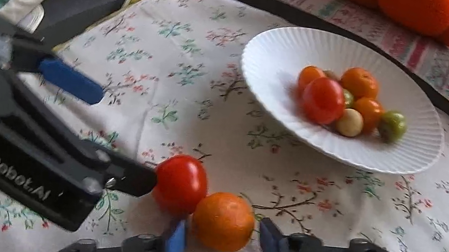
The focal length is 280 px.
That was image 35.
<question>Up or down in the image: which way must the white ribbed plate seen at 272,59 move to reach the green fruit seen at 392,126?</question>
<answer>down</answer>
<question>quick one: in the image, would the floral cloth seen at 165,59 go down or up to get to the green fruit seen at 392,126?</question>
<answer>down</answer>
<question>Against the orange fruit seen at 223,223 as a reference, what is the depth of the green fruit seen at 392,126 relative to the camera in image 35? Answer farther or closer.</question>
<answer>farther</answer>
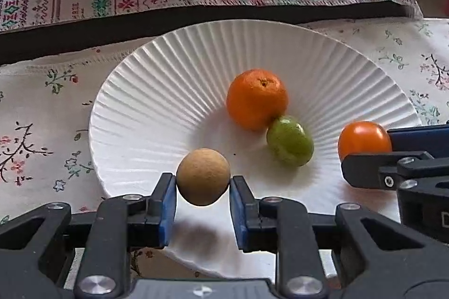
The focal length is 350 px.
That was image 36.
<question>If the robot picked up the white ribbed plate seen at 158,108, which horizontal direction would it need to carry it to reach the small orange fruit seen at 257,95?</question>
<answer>right</answer>
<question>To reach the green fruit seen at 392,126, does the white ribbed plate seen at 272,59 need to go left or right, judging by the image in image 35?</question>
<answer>right</answer>
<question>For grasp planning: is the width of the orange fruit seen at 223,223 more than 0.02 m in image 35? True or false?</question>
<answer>true</answer>
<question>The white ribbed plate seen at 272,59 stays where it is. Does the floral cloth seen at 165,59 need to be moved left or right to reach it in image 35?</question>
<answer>right</answer>
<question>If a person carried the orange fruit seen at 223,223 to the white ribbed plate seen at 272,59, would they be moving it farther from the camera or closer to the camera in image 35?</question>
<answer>farther</answer>
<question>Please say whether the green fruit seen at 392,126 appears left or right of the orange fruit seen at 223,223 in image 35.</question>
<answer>right</answer>
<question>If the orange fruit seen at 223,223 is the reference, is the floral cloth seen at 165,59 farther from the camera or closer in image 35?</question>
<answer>farther</answer>
